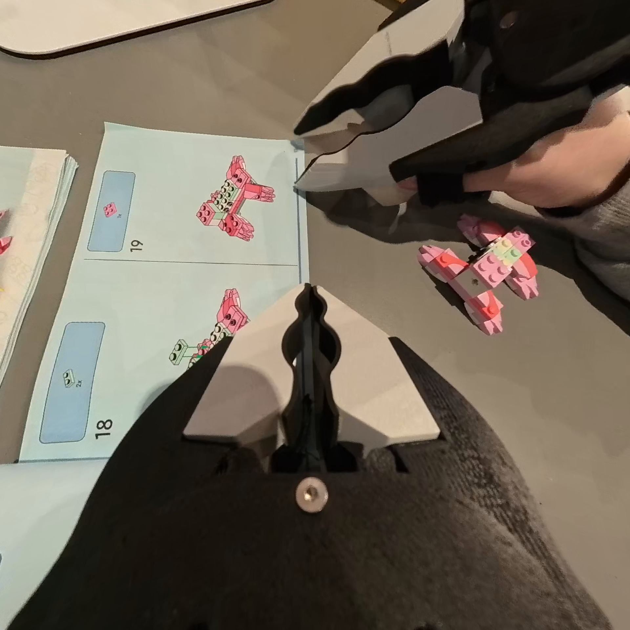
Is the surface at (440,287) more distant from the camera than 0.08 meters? yes
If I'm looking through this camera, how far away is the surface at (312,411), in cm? 13.6
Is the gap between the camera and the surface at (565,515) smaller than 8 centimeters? no
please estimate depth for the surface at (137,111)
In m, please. 0.175
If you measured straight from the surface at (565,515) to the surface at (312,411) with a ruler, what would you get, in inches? 5.7
